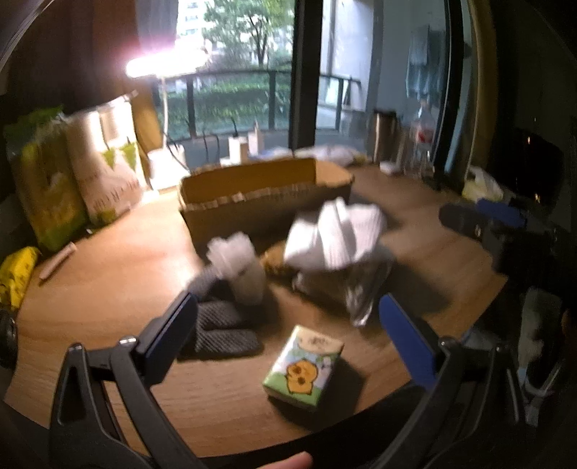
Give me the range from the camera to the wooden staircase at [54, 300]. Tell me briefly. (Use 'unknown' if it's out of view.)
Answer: unknown
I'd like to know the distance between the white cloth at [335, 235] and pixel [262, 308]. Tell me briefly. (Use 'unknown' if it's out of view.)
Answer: 0.111 metres
